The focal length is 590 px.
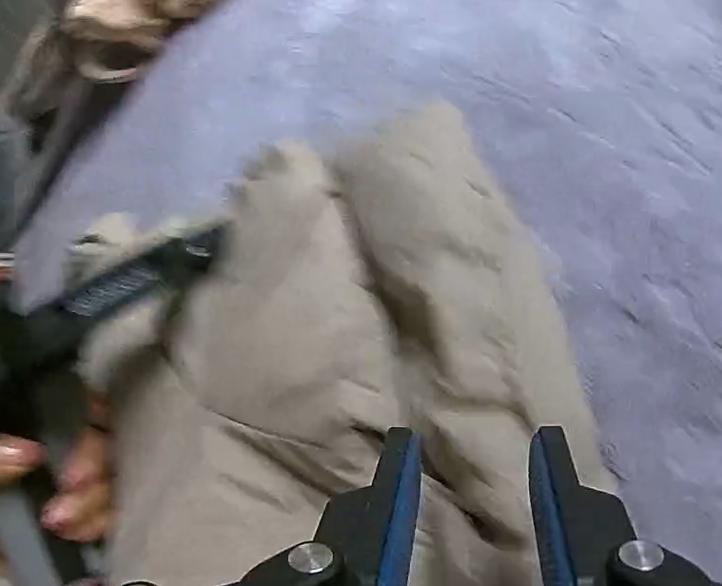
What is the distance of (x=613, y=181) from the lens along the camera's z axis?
0.228m

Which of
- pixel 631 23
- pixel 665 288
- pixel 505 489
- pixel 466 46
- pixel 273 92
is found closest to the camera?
pixel 505 489

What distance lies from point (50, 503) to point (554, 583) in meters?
0.196

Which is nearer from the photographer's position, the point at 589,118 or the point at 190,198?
the point at 589,118

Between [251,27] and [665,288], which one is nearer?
[665,288]

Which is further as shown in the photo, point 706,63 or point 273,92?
point 273,92

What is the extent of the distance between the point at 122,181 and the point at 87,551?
474 millimetres

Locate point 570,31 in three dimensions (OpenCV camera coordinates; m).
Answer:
(0.105, -0.138, 0.267)

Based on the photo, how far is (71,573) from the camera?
0.625 ft

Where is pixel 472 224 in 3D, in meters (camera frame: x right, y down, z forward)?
(0.037, -0.023, 0.192)

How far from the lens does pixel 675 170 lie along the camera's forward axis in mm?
210

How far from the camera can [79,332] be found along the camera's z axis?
0.621ft

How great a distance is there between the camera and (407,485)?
10.1cm

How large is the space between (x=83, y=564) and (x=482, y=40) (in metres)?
0.327

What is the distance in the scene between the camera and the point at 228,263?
22.4cm

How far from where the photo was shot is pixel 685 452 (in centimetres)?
17.1

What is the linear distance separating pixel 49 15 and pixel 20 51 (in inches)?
40.87

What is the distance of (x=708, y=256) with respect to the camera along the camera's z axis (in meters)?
0.190

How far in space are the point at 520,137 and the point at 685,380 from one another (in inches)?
5.64

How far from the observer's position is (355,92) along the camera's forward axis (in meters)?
0.365

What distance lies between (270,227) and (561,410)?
0.125m

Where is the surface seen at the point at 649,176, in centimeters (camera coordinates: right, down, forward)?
(11.9, -4.9, 21.8)

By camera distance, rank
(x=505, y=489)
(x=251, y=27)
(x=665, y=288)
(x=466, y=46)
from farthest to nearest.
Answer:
(x=251, y=27) → (x=466, y=46) → (x=665, y=288) → (x=505, y=489)
